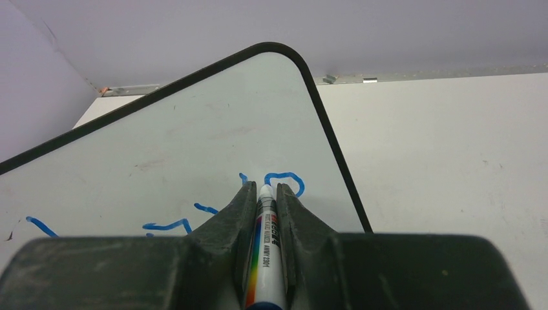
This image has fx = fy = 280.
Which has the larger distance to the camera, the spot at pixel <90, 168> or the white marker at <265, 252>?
The spot at pixel <90, 168> sits farther back.
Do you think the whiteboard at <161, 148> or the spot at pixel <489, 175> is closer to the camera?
The whiteboard at <161, 148>, by the look of it.
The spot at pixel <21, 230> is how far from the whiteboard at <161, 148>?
Approximately 9.2 centimetres.
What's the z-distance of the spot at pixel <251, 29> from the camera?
The spot at pixel <251, 29> sits about 51.9 centimetres away.
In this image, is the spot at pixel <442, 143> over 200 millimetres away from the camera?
yes
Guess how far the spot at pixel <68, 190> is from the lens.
Depth: 15.4 centimetres.
